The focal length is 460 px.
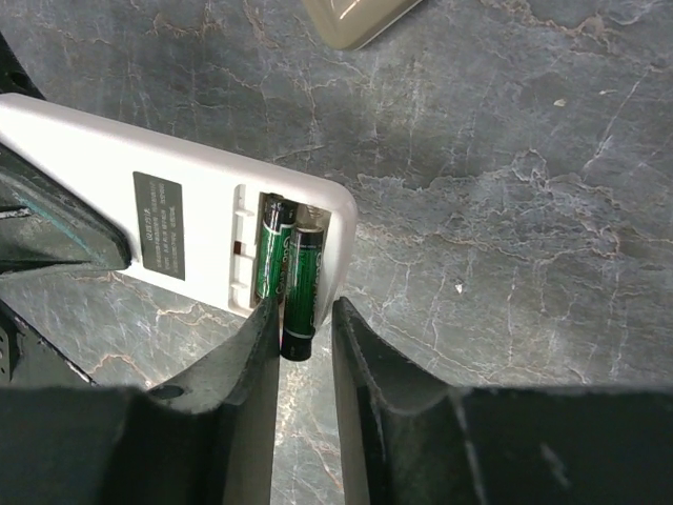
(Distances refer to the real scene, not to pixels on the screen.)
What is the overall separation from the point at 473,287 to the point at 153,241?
0.122 meters

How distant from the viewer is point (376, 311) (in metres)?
0.207

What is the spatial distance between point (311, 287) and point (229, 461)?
0.240 ft

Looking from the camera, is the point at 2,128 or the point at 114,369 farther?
the point at 114,369

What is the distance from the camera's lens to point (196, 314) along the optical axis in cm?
26.6

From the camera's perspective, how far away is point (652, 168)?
5.72 inches

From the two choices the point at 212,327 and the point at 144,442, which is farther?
the point at 212,327

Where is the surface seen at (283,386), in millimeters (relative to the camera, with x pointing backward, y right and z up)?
(-250, -30, -74)

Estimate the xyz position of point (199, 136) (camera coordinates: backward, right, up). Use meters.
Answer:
(-0.224, -0.069, 0.058)

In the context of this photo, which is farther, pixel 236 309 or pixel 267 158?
pixel 267 158

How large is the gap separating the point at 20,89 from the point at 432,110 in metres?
0.155

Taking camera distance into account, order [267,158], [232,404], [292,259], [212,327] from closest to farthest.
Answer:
[232,404] → [292,259] → [267,158] → [212,327]

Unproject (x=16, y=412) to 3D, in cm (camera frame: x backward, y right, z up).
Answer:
(-3.2, -2.4, -1.2)

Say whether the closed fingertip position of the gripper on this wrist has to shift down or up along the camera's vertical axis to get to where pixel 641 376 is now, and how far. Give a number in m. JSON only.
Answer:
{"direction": "down", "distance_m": 0.026}

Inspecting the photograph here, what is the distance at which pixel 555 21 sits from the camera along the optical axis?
0.145 m

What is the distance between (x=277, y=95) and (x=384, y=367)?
146 millimetres

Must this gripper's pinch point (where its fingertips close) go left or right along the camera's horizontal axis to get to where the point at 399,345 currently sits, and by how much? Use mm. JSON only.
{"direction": "right", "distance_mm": 38}

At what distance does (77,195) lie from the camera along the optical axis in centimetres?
14.5

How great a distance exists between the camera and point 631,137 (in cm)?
14.5

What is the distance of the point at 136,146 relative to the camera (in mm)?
131

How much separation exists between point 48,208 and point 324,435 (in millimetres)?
177

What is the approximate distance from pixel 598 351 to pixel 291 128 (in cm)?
14.9

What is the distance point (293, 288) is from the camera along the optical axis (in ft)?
0.450

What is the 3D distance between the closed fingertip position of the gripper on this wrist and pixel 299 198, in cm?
4.0

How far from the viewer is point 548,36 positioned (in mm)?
147

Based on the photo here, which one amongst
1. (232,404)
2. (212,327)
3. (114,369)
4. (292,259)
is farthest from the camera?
(114,369)

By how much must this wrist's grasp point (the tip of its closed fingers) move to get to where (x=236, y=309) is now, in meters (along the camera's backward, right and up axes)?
(-0.005, -0.024, -0.002)
